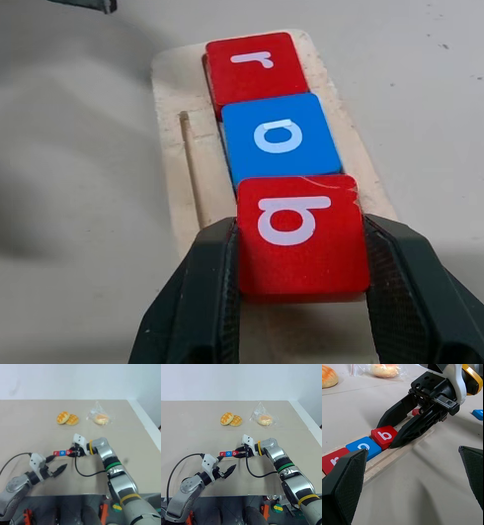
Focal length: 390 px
Input: Tell me the distance from the camera to the wooden tray near (179, 139). In cm, please. Reply in plain English.
Output: The wooden tray near (179, 139) has a depth from the camera of 11.8 centimetres.
Input: Work out how far the wooden tray near (179, 139) is from the spot at pixel (270, 272). In cm, please. Reply in plain English.
Output: The estimated distance from the spot at pixel (270, 272) to the wooden tray near (179, 139) is 5.1 centimetres.
Input: From where this photo was taken, how far away is the spot at pixel (76, 162)? In cm, please. Reply in plain English.
Output: The scene depth at the spot at pixel (76, 162) is 12.7 centimetres.
Input: What's the length of the vector from the spot at pixel (129, 73) to the spot at pixel (427, 17)? In cm, please. Reply in plain English.
Output: The segment joining the spot at pixel (129, 73) and the spot at pixel (427, 17) has a length of 11.9 centimetres.
Input: From the camera's viewpoint, is the spot at pixel (341, 344) closer in than the spot at pixel (427, 17)?
Output: Yes
Input: I want to know how far the spot at pixel (76, 162) is from the spot at pixel (341, 344). In cm, please. Reply in plain English.
Output: The spot at pixel (76, 162) and the spot at pixel (341, 344) are 9.5 centimetres apart.
